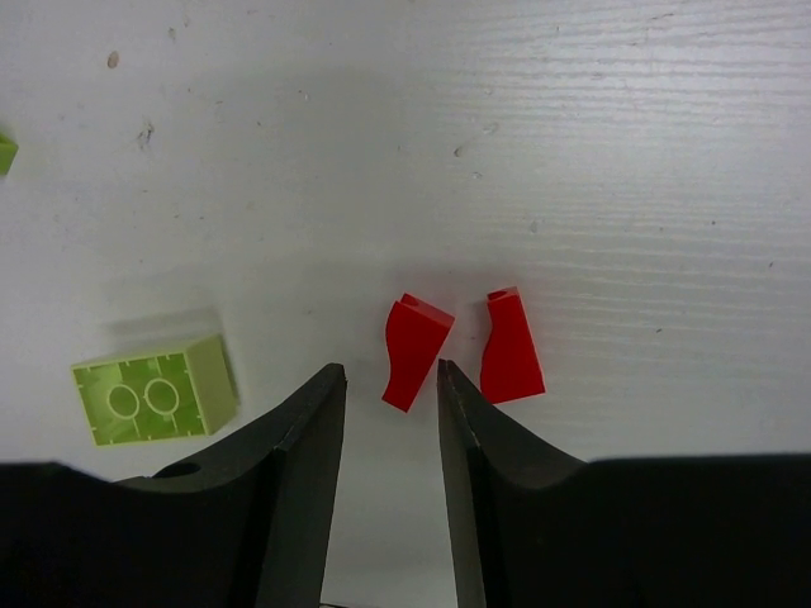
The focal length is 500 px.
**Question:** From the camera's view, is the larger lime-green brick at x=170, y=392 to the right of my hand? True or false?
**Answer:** False

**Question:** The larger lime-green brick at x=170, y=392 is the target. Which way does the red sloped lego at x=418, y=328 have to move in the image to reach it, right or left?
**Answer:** left

